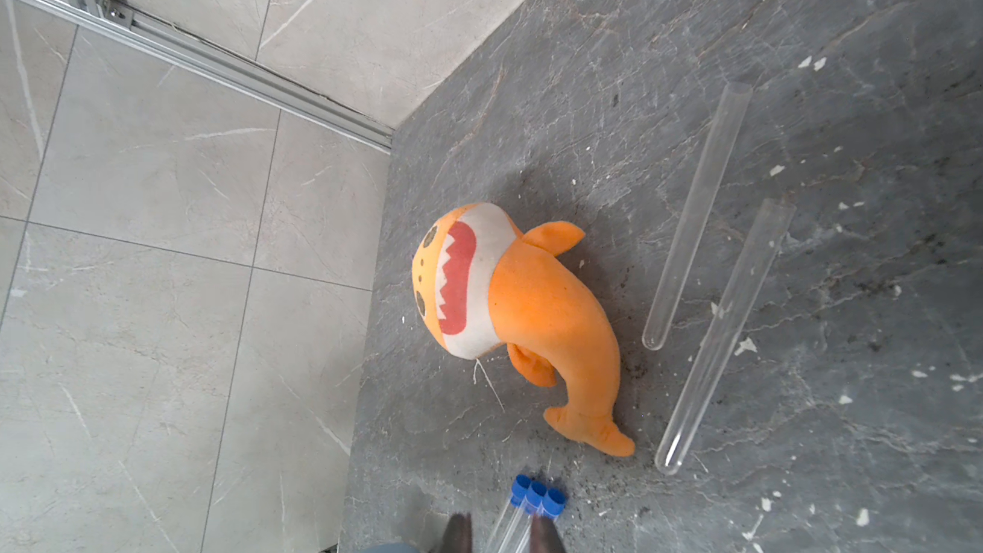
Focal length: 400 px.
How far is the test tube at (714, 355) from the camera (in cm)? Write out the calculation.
True span ≈ 15.1 cm
Endpoints: (665, 472), (779, 203)
Apparent span = sqrt((779 - 665)^2 + (472 - 203)^2) = 292 px
Depth = focal length * true span / apparent span = 400 * 15.1 / 292 = 20.7 cm
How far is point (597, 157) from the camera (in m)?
0.32
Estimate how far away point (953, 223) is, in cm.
16.1
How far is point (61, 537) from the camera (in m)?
0.51
